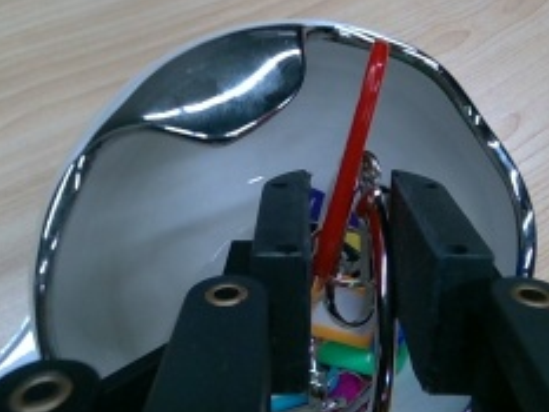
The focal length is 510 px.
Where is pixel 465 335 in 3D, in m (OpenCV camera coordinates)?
(0.029, 0.020, 0.077)

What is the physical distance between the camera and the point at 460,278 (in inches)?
2.96

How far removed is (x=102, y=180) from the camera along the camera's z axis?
0.406 ft

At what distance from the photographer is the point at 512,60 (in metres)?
0.268

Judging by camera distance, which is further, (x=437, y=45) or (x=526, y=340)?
(x=437, y=45)

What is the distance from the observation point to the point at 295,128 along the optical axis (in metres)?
0.175

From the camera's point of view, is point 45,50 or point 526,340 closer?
point 526,340

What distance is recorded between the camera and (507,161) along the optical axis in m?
0.139

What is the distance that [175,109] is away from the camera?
0.114m

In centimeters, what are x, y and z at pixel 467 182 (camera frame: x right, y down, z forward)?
(5.8, -0.7, 15.0)

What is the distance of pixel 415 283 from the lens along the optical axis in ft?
0.281

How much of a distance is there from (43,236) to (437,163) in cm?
11.3

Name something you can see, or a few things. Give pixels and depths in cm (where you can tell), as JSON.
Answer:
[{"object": "shiny white bowl", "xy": [189, 104], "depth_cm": 11.4}, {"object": "thin red stick", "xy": [359, 144]}]

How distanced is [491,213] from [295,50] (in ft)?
0.239

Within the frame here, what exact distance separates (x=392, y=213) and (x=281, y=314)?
3.8 centimetres

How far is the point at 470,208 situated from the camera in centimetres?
15.2

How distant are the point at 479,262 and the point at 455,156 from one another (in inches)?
3.31

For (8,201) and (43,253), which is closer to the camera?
(43,253)
